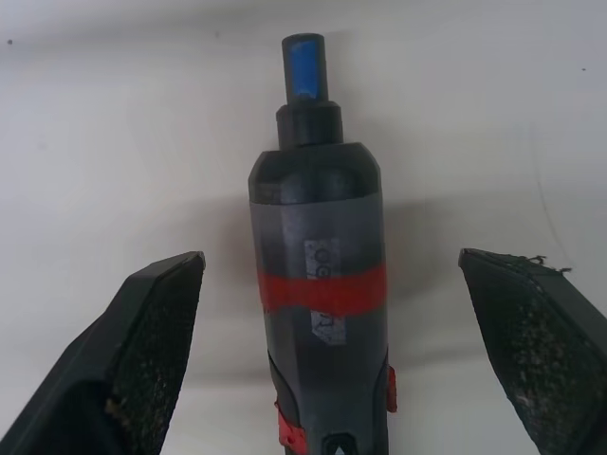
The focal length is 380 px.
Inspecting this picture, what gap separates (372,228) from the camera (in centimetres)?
9.5

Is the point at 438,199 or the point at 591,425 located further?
the point at 438,199

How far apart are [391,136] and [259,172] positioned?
4.3cm

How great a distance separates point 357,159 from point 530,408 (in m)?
0.07

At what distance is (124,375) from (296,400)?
0.05 m

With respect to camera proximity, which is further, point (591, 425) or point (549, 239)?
point (549, 239)

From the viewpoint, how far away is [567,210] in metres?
0.12

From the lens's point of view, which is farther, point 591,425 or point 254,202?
point 254,202

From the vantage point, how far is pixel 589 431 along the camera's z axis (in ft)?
0.20

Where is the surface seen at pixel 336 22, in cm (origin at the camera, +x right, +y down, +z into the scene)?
(0.9, -5.8, 10.4)

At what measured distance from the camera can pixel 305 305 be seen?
94 mm

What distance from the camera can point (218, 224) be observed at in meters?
0.12

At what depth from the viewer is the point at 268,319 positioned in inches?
4.05

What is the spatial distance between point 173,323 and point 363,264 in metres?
0.05

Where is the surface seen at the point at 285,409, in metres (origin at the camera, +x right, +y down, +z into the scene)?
(-0.005, 0.051, 0.105)

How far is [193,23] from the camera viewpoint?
0.10 m

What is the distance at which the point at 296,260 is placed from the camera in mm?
92
